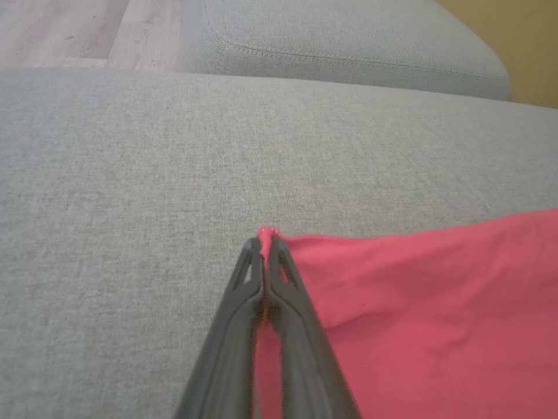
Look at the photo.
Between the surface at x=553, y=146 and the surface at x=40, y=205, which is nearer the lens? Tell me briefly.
The surface at x=40, y=205.
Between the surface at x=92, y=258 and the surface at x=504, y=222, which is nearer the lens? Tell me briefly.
The surface at x=92, y=258.
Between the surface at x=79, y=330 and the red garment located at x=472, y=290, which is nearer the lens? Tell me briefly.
The surface at x=79, y=330.
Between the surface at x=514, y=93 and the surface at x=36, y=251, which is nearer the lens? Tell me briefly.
The surface at x=36, y=251.
